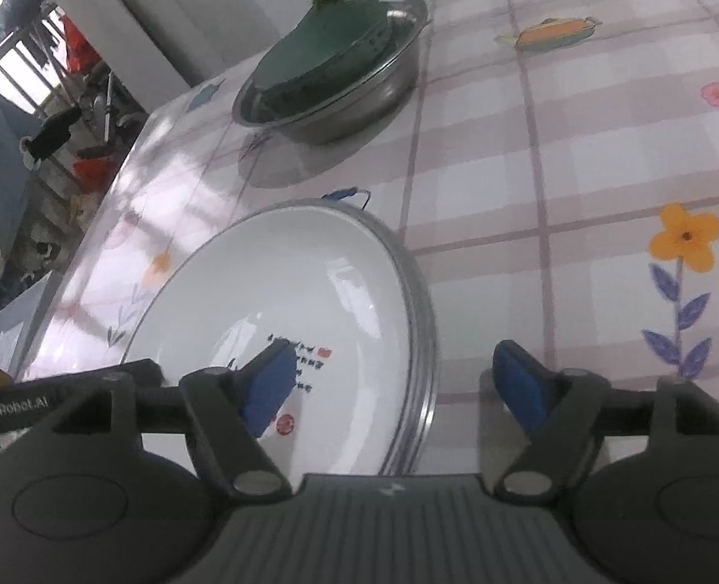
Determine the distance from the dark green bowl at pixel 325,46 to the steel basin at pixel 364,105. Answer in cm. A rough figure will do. 6 centimeters
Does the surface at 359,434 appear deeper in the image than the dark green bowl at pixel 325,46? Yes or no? No
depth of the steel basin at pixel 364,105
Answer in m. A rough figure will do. 0.28 meters
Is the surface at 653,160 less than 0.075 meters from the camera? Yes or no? No
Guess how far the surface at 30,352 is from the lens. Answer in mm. 430 millimeters
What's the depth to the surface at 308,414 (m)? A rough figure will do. 0.17 meters
